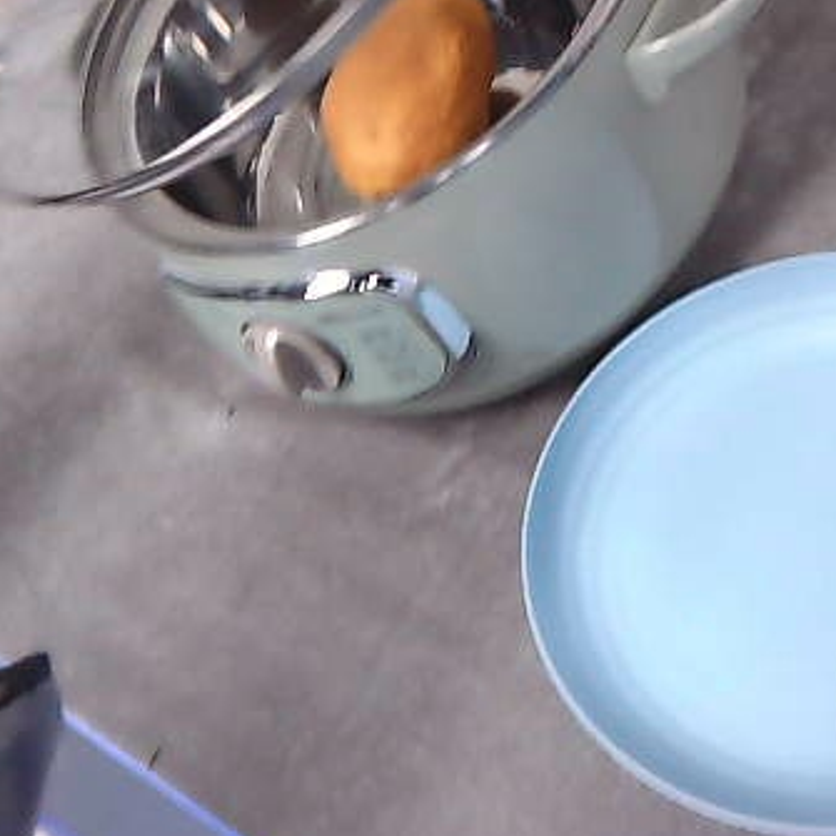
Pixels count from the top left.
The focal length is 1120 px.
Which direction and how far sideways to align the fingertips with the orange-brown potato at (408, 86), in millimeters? Left: 18 mm.
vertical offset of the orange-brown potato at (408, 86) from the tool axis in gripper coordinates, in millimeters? Up: 53 mm.
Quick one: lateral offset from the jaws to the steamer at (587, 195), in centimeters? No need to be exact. Right: 4 cm.
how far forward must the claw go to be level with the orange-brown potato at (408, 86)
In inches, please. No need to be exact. 13 in.
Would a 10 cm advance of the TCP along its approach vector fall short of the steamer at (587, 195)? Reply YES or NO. YES.
